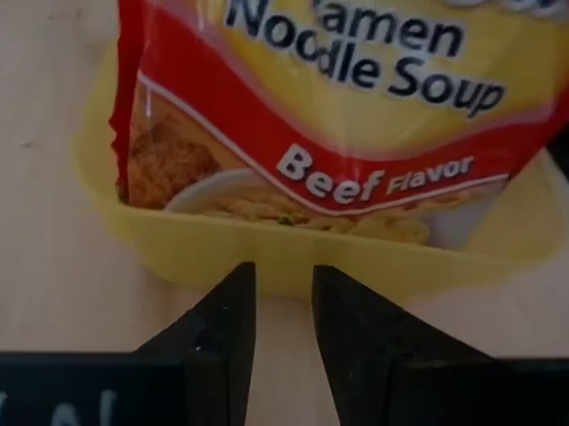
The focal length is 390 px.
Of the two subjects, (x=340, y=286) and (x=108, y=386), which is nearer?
(x=108, y=386)

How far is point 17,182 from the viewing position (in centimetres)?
15.7

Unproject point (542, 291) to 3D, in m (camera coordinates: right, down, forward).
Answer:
(0.115, 0.035, 0.179)

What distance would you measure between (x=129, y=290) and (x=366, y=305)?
102mm

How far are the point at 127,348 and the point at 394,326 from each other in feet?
0.342

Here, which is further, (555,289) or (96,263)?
(555,289)

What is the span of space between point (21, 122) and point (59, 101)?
2.1cm

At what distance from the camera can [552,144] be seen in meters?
0.209

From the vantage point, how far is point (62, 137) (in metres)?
0.172

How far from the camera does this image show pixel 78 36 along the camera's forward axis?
0.673 feet

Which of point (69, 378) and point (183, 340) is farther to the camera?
point (183, 340)

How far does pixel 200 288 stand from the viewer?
14.8 centimetres

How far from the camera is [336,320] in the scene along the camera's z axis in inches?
3.35

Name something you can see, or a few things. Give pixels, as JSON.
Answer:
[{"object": "Beef flavour packet", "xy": [347, 108]}]

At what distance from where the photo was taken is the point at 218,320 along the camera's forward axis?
69 millimetres

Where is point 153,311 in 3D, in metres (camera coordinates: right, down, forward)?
(-0.050, 0.038, 0.142)

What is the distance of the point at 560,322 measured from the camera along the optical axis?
0.568 ft

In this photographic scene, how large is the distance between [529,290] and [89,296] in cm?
18.7
